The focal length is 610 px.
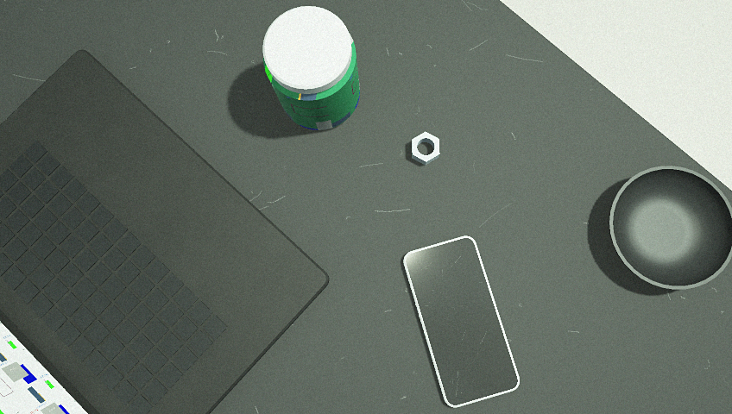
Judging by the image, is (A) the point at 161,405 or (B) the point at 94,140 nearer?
(A) the point at 161,405

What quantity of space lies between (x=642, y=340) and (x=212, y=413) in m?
0.395

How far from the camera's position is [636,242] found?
0.563 meters

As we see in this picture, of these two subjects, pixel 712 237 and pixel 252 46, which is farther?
pixel 252 46

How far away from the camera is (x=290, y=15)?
0.502 meters

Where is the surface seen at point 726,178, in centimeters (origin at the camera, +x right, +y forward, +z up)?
(78.5, 132.5, 6.1)

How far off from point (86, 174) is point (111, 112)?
0.065m

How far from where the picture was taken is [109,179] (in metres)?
0.582

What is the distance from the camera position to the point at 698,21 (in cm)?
139.1

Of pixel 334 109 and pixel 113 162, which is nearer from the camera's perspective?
pixel 334 109

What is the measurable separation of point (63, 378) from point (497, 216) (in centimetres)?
42.4

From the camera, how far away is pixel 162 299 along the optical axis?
559 millimetres

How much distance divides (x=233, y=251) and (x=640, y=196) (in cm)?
38.2

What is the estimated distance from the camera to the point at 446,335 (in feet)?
1.804

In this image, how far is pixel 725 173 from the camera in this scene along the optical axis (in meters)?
1.327

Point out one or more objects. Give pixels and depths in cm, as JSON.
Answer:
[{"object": "bowl", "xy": [672, 227], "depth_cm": 56.5}, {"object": "phone", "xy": [461, 322], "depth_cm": 55.1}, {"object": "nut", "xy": [425, 139], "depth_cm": 58.1}, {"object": "laptop", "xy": [129, 260], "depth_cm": 56.7}]

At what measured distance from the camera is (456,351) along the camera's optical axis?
0.547 metres

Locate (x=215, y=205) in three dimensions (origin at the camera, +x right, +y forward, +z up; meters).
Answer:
(-0.142, 0.574, 0.001)
